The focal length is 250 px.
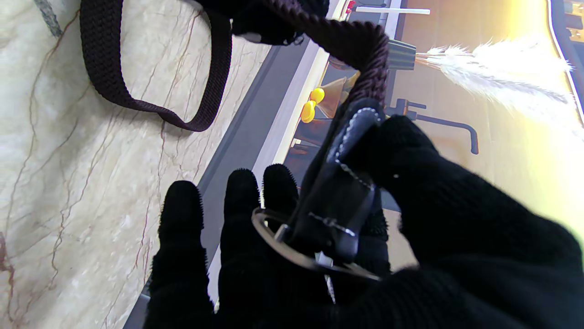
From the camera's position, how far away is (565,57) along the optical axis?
52.1 cm

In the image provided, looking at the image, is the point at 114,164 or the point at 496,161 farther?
the point at 496,161

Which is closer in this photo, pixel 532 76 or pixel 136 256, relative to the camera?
pixel 136 256

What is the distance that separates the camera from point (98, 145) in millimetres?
233

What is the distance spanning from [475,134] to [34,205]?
0.593m

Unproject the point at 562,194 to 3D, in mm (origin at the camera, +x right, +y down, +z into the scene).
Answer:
(416, 46, 375)

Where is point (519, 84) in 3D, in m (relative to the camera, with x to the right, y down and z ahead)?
(0.458, -0.160, 0.494)

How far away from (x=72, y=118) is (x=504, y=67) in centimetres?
72.7

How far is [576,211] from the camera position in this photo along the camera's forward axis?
35.9cm

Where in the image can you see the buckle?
(315,247)

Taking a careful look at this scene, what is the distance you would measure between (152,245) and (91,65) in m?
0.265

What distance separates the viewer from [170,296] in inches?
3.24

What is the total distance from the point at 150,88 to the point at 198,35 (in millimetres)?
110

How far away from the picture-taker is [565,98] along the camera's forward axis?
46.6cm

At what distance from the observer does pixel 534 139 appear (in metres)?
0.427

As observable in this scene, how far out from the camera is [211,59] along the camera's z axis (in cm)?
38.2

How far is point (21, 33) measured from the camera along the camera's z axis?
0.155 meters

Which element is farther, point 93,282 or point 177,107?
point 177,107
